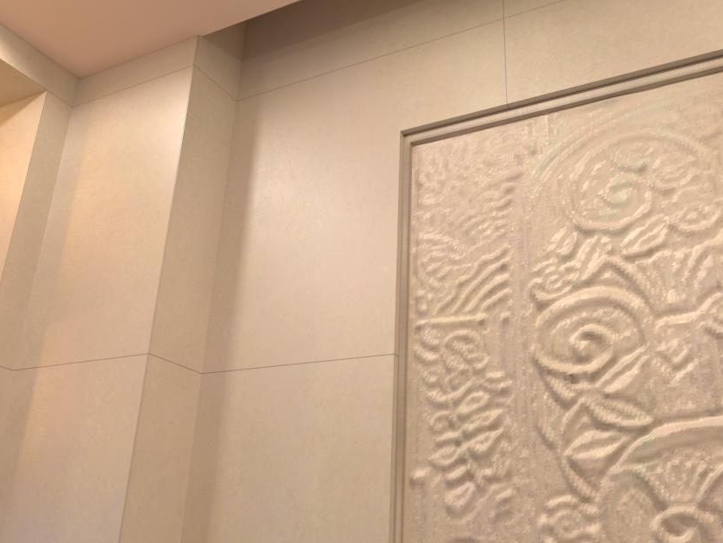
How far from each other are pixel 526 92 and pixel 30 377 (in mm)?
1112

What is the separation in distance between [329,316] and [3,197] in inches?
32.1

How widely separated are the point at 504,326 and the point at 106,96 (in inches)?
42.3

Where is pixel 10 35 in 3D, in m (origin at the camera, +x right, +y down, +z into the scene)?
(-0.78, -0.52, 1.69)

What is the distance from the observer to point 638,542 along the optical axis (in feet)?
3.56

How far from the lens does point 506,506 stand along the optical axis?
1.18m

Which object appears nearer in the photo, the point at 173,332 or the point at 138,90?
the point at 173,332

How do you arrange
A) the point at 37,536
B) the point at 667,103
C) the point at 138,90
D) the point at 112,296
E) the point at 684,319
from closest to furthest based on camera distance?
the point at 684,319, the point at 667,103, the point at 37,536, the point at 112,296, the point at 138,90

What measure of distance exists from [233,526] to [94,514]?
238 millimetres

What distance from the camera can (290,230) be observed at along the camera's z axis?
61.1 inches

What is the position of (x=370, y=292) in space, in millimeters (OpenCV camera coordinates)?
(16, 37, 1406)

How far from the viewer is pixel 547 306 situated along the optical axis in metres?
1.26

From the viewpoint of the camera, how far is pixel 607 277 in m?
1.23

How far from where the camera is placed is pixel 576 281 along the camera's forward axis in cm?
125

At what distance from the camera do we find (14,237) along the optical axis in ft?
5.34

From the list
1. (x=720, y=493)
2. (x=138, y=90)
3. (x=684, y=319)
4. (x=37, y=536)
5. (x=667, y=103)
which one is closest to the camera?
(x=720, y=493)

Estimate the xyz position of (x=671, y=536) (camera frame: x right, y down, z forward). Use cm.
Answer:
(42, 36, 107)

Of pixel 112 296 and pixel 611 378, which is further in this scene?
pixel 112 296

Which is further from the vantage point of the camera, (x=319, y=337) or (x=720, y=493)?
(x=319, y=337)

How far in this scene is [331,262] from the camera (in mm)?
1474

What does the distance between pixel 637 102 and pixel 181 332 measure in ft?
3.03

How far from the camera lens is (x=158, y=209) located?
154 centimetres

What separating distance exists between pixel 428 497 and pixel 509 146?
2.05ft
